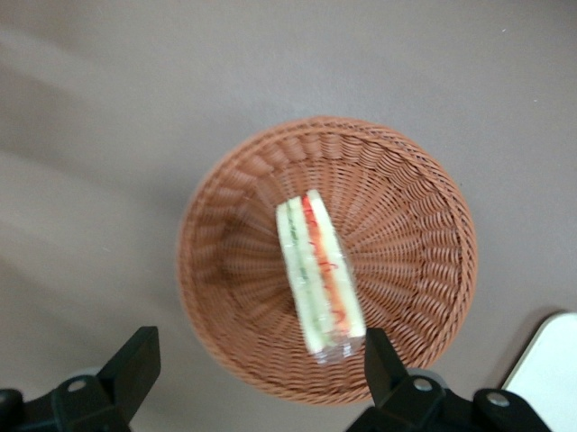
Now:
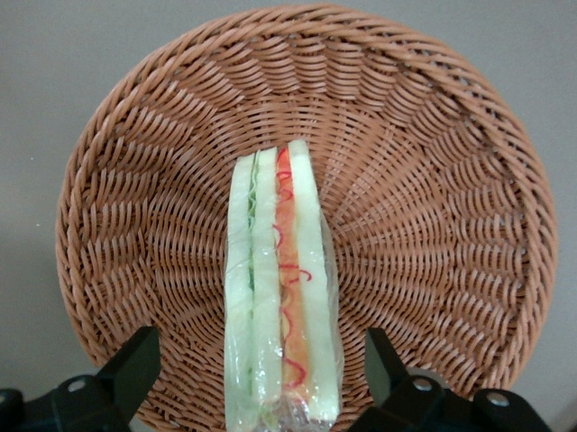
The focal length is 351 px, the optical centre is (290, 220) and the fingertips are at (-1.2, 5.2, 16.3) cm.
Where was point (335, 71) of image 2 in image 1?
[327, 146]
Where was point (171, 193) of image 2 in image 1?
[235, 233]
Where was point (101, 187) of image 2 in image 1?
[198, 238]
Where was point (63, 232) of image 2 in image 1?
[181, 269]
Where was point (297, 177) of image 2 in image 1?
[317, 212]
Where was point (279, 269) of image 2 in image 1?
[318, 266]
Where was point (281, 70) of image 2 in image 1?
[295, 151]
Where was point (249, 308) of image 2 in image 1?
[306, 289]
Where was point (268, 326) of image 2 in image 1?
[319, 296]
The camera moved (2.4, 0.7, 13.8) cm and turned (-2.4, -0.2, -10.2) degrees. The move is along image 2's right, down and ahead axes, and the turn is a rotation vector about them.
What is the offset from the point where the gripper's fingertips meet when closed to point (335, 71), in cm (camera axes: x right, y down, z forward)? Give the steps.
In image 1: (327, 146)
Lens distortion: small
Corrected for the turn = (327, 146) rotated by (2.4, 0.2, 10.2) degrees = (343, 138)
Shift in y = 138 - 71 = 67 px
Pixels from centre = 138 - 220 = -82 px
Depth = (focal length * move down - pixels from centre * move ahead) / shift = (351 * 0.7 - (-82) * 13.8) / 67 = (245.7 - (-1131.6)) / 67 = 1377.3 / 67 = 20.6 cm
Right of the camera = (x - centre x) * depth / focal length = (335 - 290) * 20.6 / 351 = 2.6 cm
Down from the camera = (y - centre y) * depth / focal length = (71 - 220) * 20.6 / 351 = -8.7 cm
From the fingertips = (right, down, depth) - fingertips = (2.6, -8.7, 20.6) - (-1.2, 5.2, 16.3) = (3.8, -13.9, 4.3) cm
Between the fingers? no
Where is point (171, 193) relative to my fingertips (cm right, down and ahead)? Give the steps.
In image 1: (235, 233)
Lens distortion: small
Corrected for the turn = (235, 233) rotated by (2.4, 0.2, 10.2) degrees = (236, 209)
Shift in x = 236 - 171 = 65 px
Pixels from centre = 236 - 290 = -54 px
Depth = (focal length * move right - pixels from centre * move ahead) / shift = (351 * 2.4 - (-54) * 13.8) / 65 = (842.4 - (-745.2)) / 65 = 1587.6 / 65 = 24.4 cm
Right of the camera = (x - centre x) * depth / focal length = (171 - 290) * 24.4 / 351 = -8.3 cm
Down from the camera = (y - centre y) * depth / focal length = (193 - 220) * 24.4 / 351 = -1.9 cm
From the fingertips = (right, down, depth) - fingertips = (-8.3, -1.9, 24.4) - (-1.2, 5.2, 16.3) = (-7.1, -7.1, 8.1) cm
Between the fingers? no
